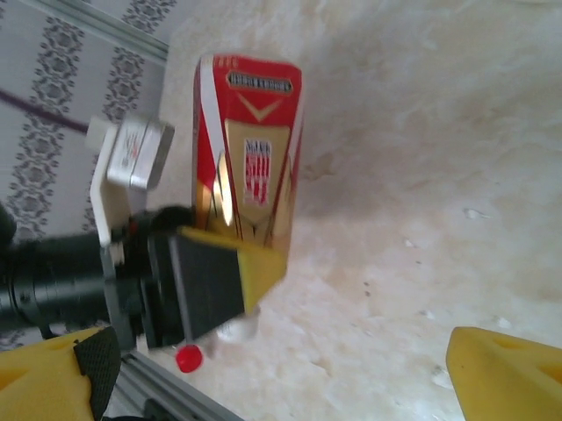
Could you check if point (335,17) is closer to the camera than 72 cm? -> Yes
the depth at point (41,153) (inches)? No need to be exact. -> 27 in
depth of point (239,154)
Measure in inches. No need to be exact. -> 8 in
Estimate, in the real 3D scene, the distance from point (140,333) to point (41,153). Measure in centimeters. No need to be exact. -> 67 cm
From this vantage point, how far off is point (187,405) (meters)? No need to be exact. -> 0.48 m
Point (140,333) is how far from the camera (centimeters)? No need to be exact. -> 19 cm
